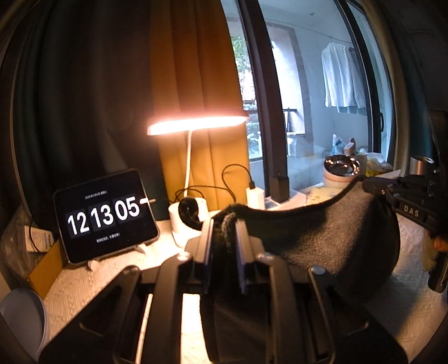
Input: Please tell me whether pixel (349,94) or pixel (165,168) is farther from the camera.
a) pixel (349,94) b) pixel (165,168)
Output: a
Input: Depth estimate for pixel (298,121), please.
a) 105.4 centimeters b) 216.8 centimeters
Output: b
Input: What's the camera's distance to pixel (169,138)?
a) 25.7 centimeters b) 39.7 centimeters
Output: b
